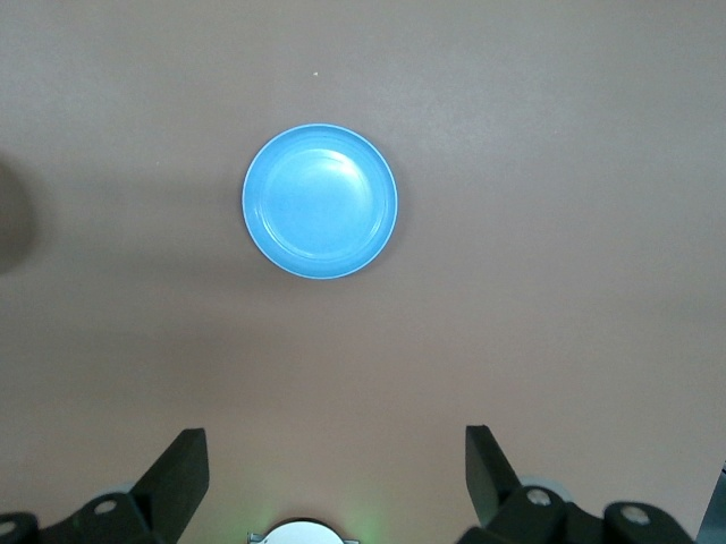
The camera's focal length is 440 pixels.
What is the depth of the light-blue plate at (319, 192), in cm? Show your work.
True span ≈ 19.7 cm
Edge pixels: (319, 124), (319, 278)
Apparent span = 278 - 124 = 154 px
Depth = focal length × true span / apparent span = 440 × 19.7 / 154 = 56.3 cm
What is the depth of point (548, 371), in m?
0.653
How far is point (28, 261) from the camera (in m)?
0.592
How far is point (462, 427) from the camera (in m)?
0.678
